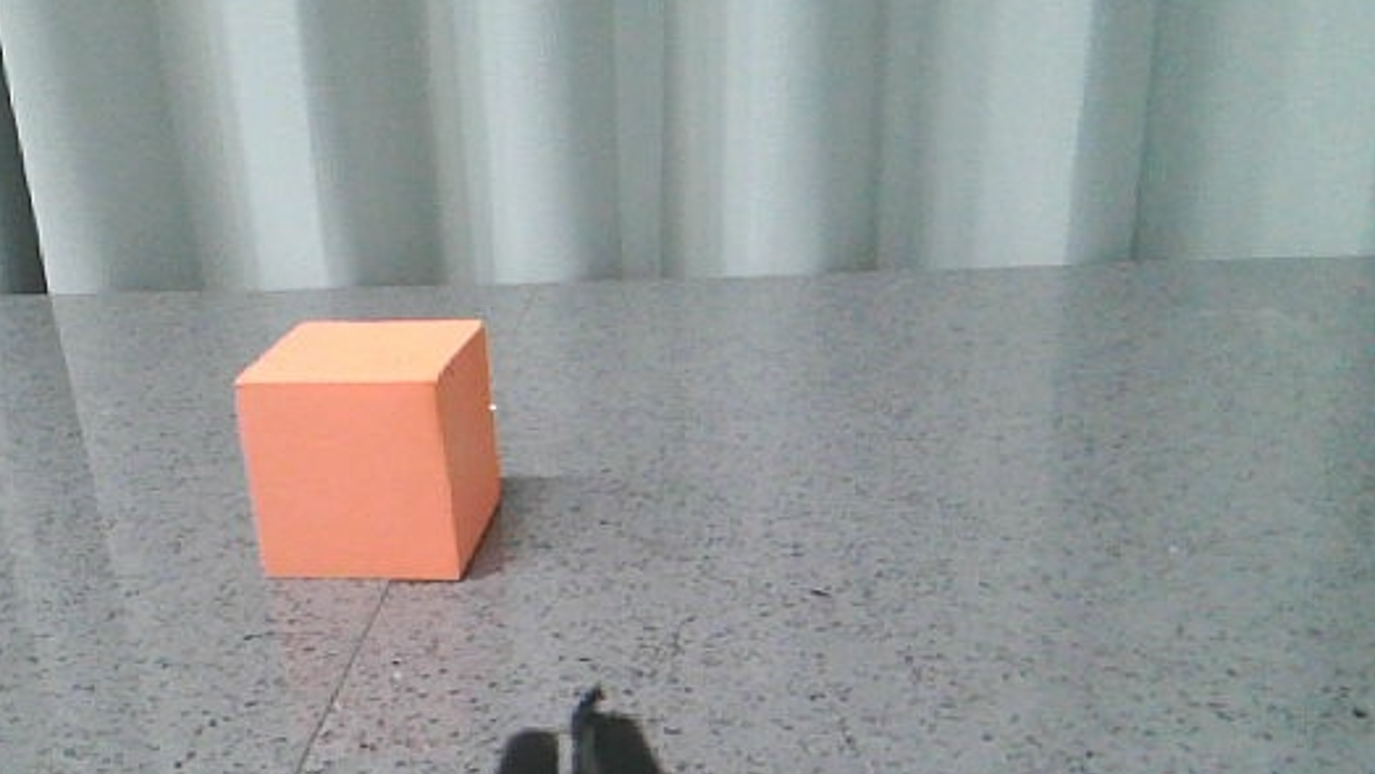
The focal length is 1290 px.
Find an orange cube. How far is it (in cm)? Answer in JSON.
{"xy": [363, 415], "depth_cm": 36.4}
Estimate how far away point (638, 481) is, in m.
0.44
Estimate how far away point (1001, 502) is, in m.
0.41
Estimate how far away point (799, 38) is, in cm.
64.5
